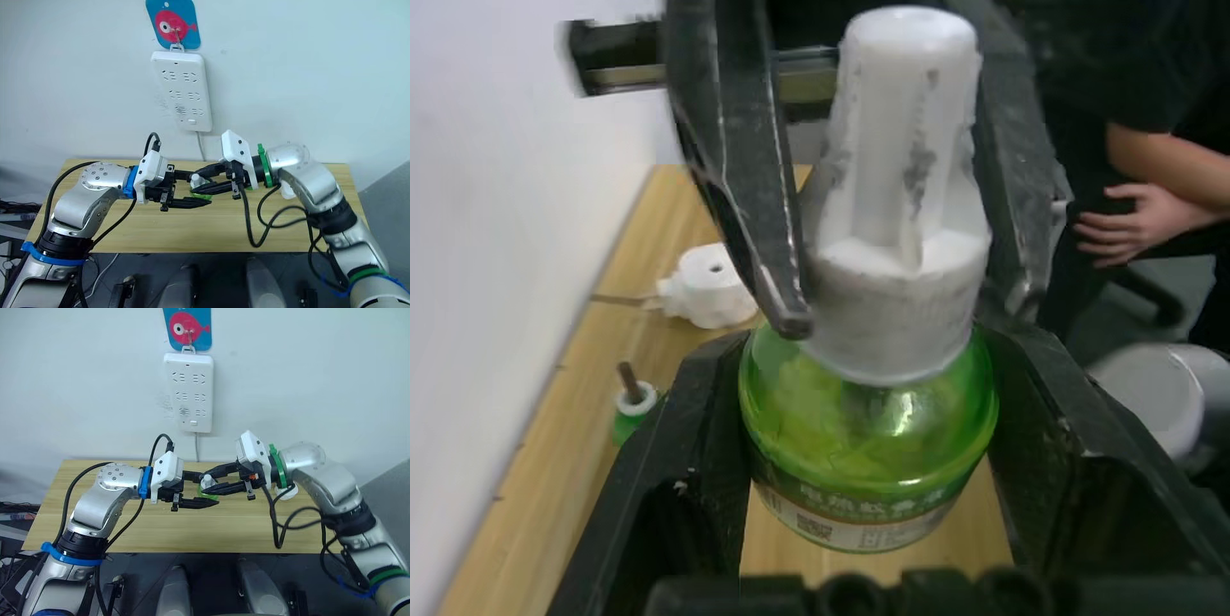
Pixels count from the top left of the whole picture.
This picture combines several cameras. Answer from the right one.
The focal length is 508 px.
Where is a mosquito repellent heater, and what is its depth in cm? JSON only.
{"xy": [712, 284], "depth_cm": 34.2}
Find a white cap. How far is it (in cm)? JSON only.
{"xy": [903, 192], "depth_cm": 5.5}
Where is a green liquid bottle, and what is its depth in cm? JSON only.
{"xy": [866, 450], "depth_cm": 6.8}
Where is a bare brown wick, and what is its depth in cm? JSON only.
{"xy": [631, 399], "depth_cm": 26.1}
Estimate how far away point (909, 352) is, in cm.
6.4
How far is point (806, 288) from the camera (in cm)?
6.0
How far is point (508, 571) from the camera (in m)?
0.254
